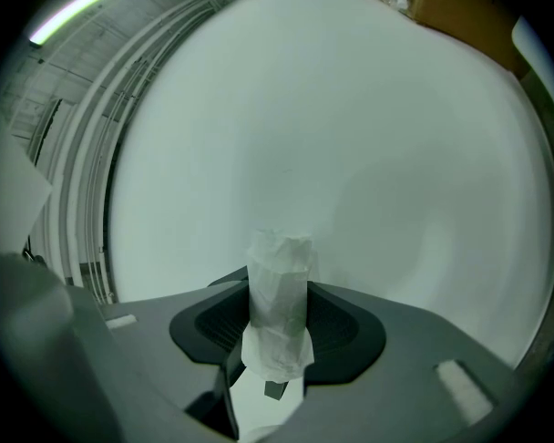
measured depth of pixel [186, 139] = 26.9 cm
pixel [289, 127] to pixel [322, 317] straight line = 22.6 cm
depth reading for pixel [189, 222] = 24.9 cm
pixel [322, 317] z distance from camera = 7.0 cm
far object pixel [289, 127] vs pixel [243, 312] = Pixel [289, 127]
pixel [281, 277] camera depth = 8.1 cm
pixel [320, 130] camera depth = 16.3 cm
